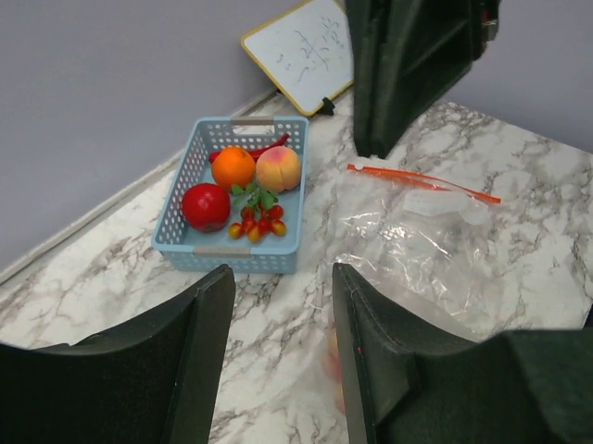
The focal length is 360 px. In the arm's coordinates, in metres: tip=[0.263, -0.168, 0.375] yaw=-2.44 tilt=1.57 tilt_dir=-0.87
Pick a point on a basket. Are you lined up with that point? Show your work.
Basket: at (192, 250)
Spot straight below the gripper: (314, 435)
Error right in the picture ≈ -0.157 m
Error up in the picture ≈ 0.215 m
Picture right, in the arm's axes = (cos(yaw), sin(yaw)) = (cos(-2.44), sin(-2.44)) = (-0.764, -0.645)
Picture up, in the arm's axes = (-sin(yaw), cos(yaw)) = (0.645, -0.764)
Move = error right · picture right + error up · picture up = -0.157 · (-0.764, -0.645) + 0.215 · (0.645, -0.764) = (0.259, -0.063) m
Target = tip + move = (0.263, -0.168) + (0.259, -0.063) = (0.522, -0.231) m
Distance to move = √(0.259² + (-0.063)²) = 0.267 m
Lined up (within 0.02 m)? 0.267 ≥ 0.02, so no
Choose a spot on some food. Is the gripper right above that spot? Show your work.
Food: at (207, 201)
Spot straight below the gripper: (314, 435)
Error right in the picture ≈ -0.153 m
Error up in the picture ≈ 0.311 m
Picture right, in the arm's axes = (cos(yaw), sin(yaw)) = (cos(-2.44), sin(-2.44)) = (-0.764, -0.645)
Picture up, in the arm's axes = (-sin(yaw), cos(yaw)) = (0.645, -0.764)
Move = error right · picture right + error up · picture up = -0.153 · (-0.764, -0.645) + 0.311 · (0.645, -0.764) = (0.317, -0.139) m
Target = tip + move = (0.263, -0.168) + (0.317, -0.139) = (0.580, -0.307) m
Distance to move = √(0.317² + (-0.139)²) = 0.346 m
Lined up (within 0.02 m)? 0.346 ≥ 0.02, so no
